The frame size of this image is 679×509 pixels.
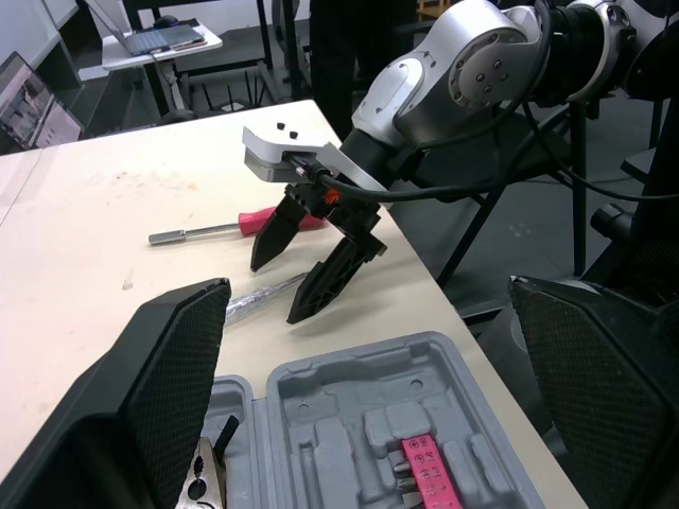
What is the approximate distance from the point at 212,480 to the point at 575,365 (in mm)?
192

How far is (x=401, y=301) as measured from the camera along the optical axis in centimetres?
31.5

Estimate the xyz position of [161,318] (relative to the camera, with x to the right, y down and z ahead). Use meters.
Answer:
(-0.031, 0.011, 0.071)

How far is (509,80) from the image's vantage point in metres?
0.259

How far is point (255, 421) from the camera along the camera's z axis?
0.236 metres

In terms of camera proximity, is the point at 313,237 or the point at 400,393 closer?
the point at 400,393

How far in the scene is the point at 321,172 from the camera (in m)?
0.257

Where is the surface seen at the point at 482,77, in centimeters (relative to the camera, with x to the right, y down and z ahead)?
(8.8, -11.0, 25.8)

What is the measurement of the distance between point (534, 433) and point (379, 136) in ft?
0.669

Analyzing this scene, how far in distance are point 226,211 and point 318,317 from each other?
0.187 m

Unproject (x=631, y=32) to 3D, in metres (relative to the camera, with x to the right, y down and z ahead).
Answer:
(0.189, -0.144, 0.267)

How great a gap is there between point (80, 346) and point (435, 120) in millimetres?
308

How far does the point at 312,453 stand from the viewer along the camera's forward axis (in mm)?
214

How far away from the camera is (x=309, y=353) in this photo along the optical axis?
0.936 feet

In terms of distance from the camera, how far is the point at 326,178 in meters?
0.254

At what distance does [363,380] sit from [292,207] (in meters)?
0.143

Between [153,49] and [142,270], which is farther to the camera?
[153,49]

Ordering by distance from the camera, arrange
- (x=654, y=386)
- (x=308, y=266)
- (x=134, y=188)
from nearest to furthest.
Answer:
(x=654, y=386), (x=308, y=266), (x=134, y=188)

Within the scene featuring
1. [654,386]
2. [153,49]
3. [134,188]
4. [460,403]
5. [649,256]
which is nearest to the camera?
[654,386]

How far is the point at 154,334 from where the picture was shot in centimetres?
6.7

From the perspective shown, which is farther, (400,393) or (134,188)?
(134,188)

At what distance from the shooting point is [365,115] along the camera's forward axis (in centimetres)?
28.7
